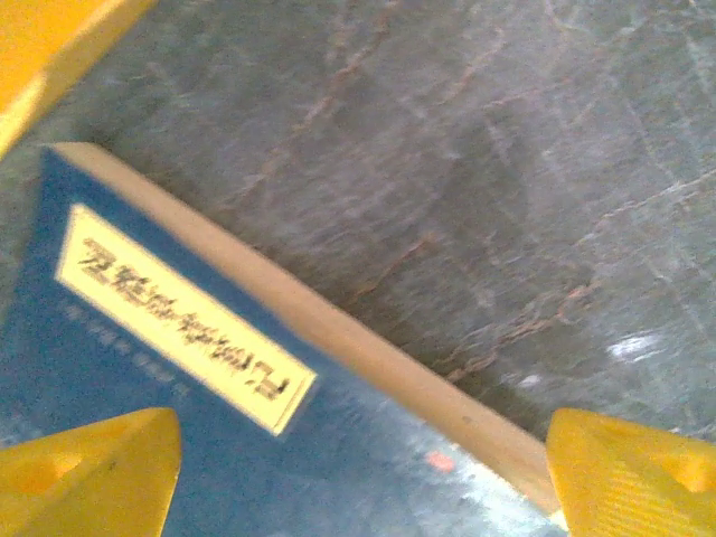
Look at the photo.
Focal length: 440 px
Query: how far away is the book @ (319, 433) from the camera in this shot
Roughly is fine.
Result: 13cm.
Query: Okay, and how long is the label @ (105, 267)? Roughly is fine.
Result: 9cm.
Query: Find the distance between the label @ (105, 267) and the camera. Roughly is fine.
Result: 14cm.
